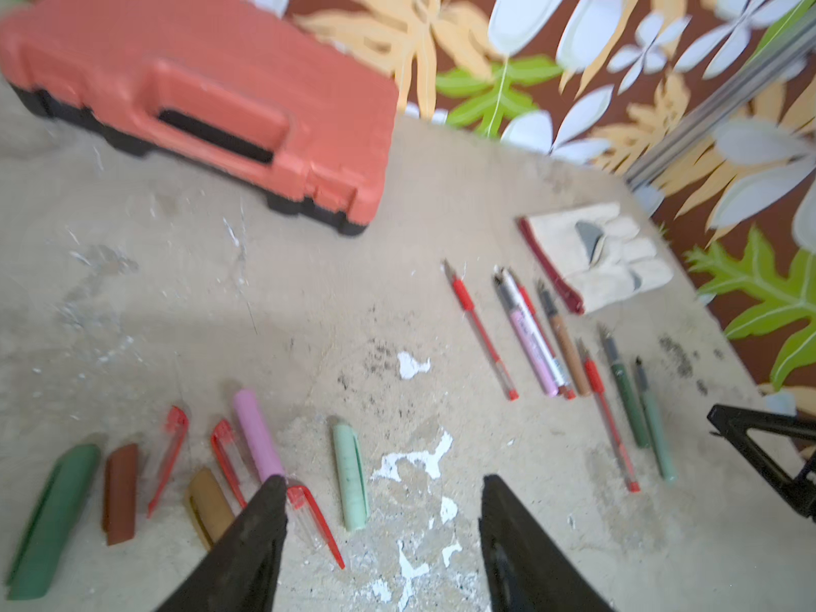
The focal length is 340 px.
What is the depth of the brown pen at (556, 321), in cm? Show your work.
Real span ≈ 12.3 cm
Edge pixels: (540, 280), (586, 395)
Span in the image = √((586 − 540)² + (395 − 280)²) = 124 px
Distance from the camera = focal length × real span / span in the image = 340 × 12.3 / 124 = 33.7 cm
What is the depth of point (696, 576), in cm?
29.1
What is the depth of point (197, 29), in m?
0.279
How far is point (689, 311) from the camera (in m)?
0.504
